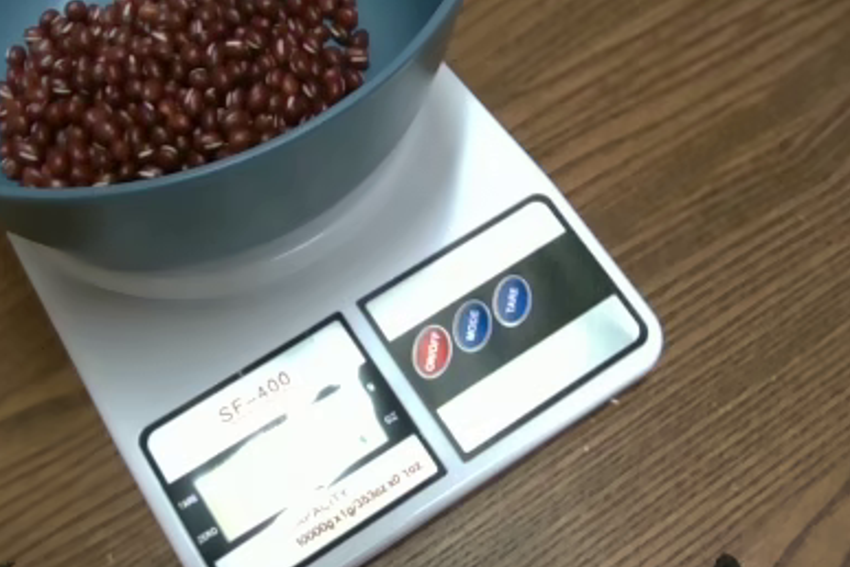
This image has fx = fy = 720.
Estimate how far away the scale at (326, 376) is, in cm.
21.4
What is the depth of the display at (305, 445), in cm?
19.9
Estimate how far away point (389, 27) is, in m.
0.217
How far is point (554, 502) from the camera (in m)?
0.207
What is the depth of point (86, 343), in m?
0.211
